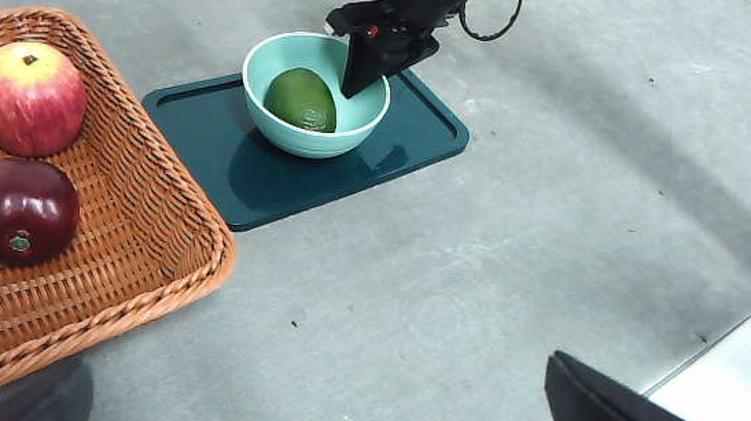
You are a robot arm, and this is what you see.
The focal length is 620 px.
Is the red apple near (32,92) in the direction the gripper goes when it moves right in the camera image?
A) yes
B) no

B)

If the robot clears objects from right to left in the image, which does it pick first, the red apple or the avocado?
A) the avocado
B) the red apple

A)

